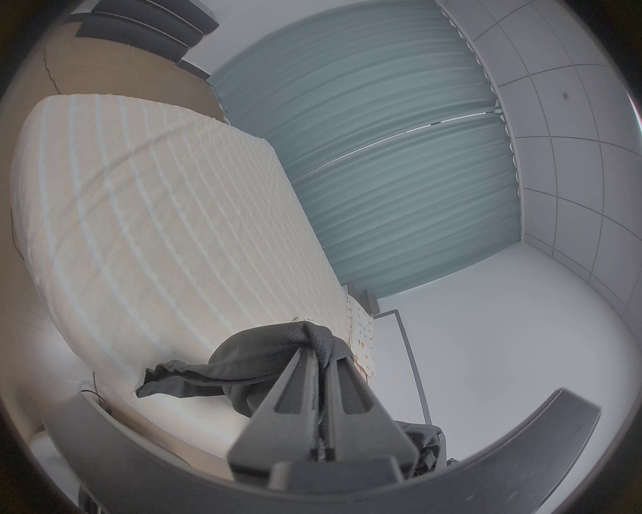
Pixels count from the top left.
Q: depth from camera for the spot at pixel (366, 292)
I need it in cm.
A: The depth is 212.8 centimeters.
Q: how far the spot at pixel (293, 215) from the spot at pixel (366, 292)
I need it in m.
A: Looks like 1.439 meters.
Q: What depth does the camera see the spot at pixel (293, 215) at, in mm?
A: Estimated at 1157 millimeters.
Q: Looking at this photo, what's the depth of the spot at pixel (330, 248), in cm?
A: Approximately 191.3 centimeters.
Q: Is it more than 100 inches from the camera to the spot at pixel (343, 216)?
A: nope
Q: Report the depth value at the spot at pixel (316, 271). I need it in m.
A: 1.172 meters, roughly.
